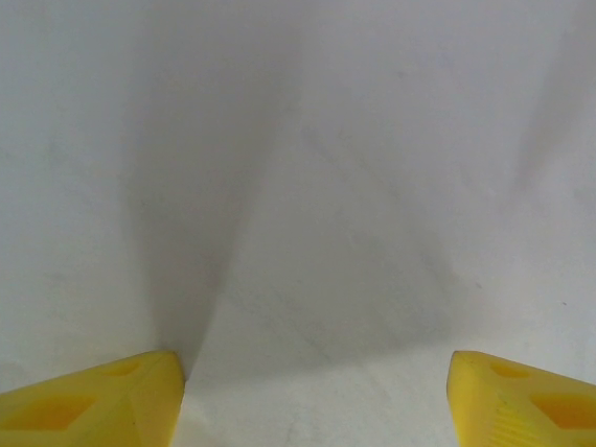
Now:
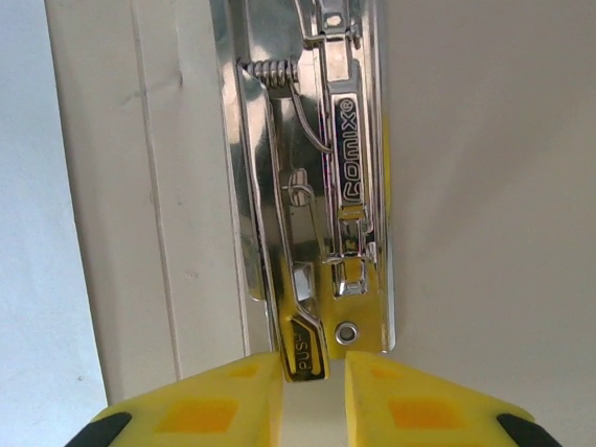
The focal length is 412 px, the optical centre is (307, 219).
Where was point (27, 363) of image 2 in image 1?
out of view
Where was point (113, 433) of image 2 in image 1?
on the gripper
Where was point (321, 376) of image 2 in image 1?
moved
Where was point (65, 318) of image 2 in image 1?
out of view
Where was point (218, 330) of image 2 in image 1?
out of view
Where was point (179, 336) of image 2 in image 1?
out of view
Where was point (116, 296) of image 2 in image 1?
out of view
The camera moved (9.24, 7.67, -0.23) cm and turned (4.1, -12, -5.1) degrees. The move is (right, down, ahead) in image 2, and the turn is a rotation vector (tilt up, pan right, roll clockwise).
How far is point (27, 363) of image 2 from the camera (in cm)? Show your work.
In image 1: out of view, so can't triangulate
Depth ≈ 10.7 cm
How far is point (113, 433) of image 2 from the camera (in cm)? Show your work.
In image 1: it moves with the camera, so can't triangulate
Depth ≈ 5.8 cm
